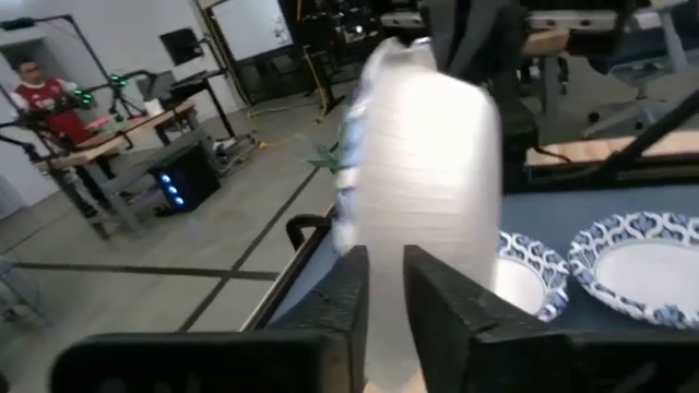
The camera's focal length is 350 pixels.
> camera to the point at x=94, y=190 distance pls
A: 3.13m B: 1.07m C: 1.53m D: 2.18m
A
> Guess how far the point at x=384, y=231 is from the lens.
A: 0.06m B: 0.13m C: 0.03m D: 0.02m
B
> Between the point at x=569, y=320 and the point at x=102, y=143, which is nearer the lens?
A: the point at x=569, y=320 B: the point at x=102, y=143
A
